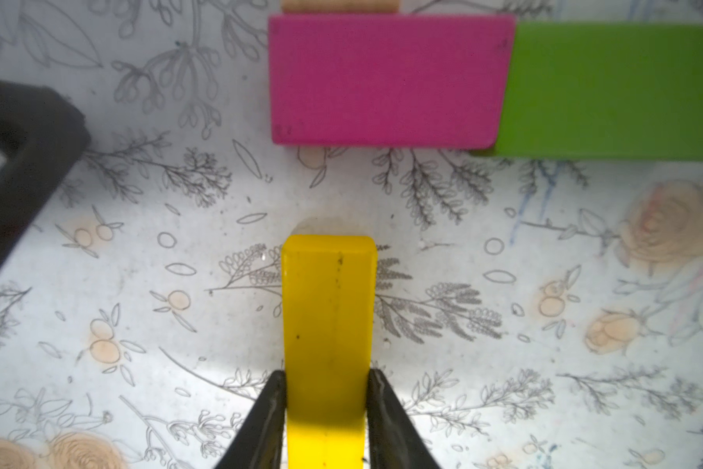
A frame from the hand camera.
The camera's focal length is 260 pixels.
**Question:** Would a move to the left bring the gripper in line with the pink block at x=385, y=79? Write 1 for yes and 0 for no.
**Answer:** 0

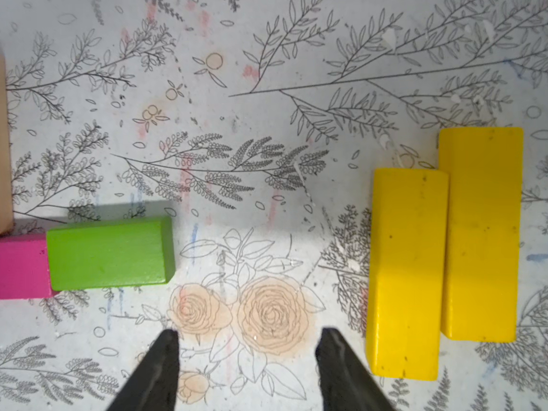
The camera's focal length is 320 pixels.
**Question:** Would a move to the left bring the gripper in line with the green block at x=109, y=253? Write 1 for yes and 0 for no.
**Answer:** 1

